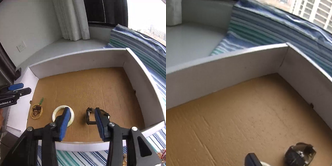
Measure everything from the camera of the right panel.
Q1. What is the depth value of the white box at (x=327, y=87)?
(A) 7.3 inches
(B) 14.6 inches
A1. (B) 14.6 inches

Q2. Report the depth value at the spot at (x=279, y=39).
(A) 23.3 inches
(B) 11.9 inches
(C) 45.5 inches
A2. (A) 23.3 inches

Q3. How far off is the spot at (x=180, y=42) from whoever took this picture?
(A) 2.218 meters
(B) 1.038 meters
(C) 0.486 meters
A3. (C) 0.486 meters

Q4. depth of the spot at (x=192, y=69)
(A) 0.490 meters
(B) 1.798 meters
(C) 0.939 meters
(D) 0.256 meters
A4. (D) 0.256 meters

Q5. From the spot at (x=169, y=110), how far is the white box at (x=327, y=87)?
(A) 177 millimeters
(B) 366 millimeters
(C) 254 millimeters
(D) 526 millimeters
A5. (B) 366 millimeters

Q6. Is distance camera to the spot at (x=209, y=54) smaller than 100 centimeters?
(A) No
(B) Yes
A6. (B) Yes

